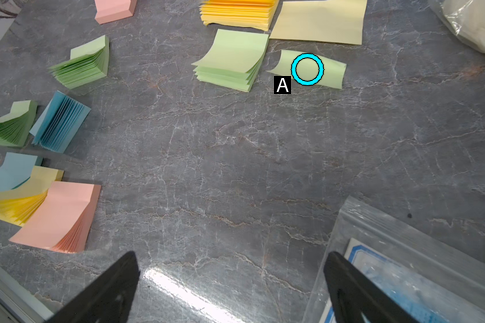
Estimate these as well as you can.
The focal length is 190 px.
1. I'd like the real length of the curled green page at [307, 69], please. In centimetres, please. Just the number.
7.7
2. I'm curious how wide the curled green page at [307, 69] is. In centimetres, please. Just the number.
3.5
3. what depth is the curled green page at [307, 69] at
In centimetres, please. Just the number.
23.2
